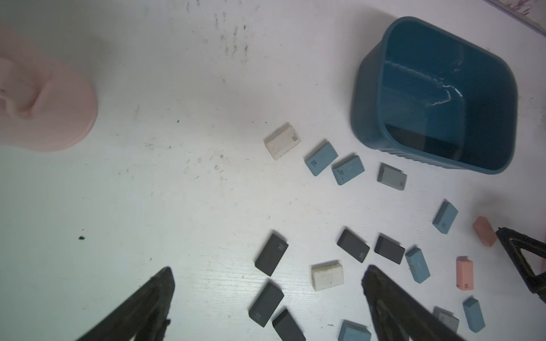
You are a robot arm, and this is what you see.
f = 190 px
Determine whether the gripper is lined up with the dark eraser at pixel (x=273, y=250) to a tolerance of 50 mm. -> No
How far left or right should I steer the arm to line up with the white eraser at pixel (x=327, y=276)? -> Right by 79 mm
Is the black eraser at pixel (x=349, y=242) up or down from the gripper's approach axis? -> Down
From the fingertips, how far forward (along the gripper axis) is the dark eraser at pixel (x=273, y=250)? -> 115 mm
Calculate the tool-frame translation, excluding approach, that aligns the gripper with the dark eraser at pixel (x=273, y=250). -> Right by 5 mm and down by 114 mm
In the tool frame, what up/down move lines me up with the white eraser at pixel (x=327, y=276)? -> Down by 156 mm
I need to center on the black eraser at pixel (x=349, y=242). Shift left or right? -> Right
